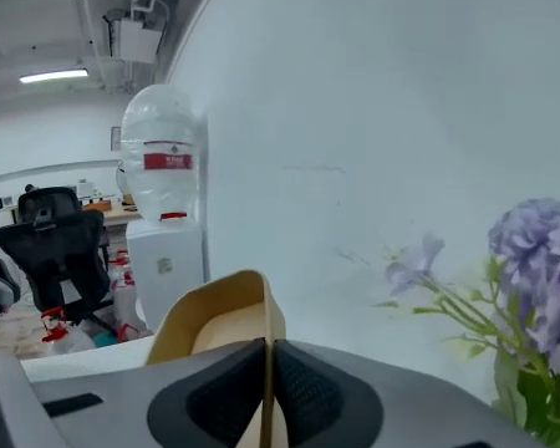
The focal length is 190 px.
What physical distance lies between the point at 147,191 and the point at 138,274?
320 mm

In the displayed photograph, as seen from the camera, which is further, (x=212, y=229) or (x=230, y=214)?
(x=212, y=229)

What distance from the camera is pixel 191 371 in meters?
0.060

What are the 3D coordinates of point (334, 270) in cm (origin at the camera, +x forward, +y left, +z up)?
(26.6, -8.0, -6.8)

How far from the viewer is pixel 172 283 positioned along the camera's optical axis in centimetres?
68.7

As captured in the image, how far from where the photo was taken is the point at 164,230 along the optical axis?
2.110 ft

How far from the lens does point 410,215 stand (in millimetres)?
185

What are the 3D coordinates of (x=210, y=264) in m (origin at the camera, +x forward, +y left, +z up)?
(0.719, 0.280, -0.161)

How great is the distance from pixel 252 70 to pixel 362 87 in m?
0.332

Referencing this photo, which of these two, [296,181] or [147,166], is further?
[147,166]

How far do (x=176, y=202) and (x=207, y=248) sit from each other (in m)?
0.223

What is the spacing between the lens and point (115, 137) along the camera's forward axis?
3478 mm

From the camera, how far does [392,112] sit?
189 mm

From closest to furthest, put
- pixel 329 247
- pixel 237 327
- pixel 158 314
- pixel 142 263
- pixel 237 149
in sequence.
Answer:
1. pixel 237 327
2. pixel 329 247
3. pixel 237 149
4. pixel 142 263
5. pixel 158 314

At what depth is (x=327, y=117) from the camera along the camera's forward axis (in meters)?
0.259

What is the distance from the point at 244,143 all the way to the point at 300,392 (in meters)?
0.478

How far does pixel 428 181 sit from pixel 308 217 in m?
0.177

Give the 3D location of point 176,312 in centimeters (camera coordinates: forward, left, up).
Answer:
(15.3, 10.0, -8.4)

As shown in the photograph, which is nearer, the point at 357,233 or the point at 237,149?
the point at 357,233

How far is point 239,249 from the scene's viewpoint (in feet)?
1.642

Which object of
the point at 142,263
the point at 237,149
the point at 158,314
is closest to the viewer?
the point at 237,149

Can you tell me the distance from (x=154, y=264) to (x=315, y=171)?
26.68 inches

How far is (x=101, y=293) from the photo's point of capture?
0.834 metres
